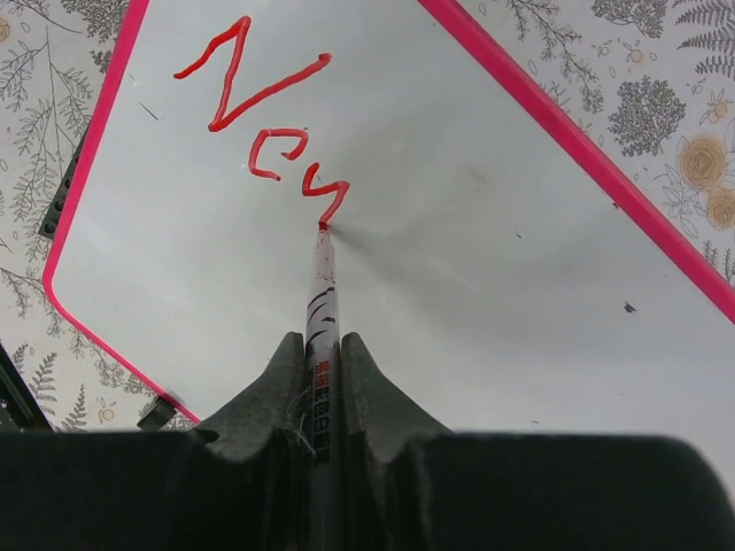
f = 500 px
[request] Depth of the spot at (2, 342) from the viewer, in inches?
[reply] From the viewpoint of this photo, the spot at (2, 342) is 12.5 in away.
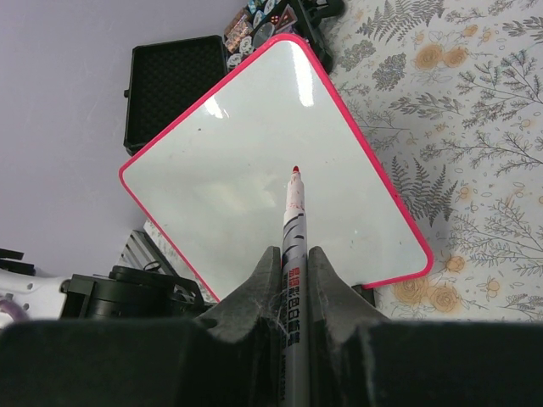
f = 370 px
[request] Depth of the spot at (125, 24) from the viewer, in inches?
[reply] From the viewpoint of this photo, the spot at (125, 24) is 33.8 in away.
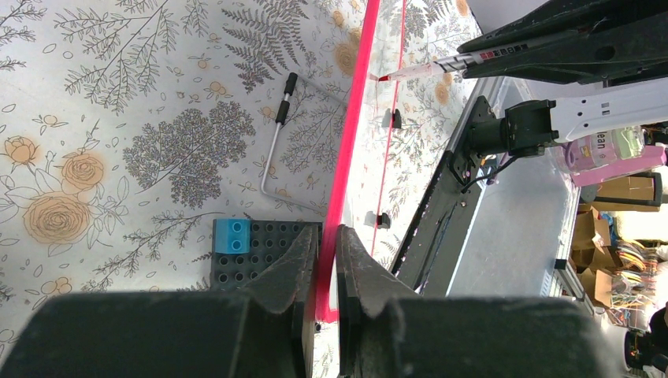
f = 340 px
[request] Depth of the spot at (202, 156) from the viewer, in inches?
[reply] From the viewpoint of this photo, the spot at (202, 156) is 13.0 in away.
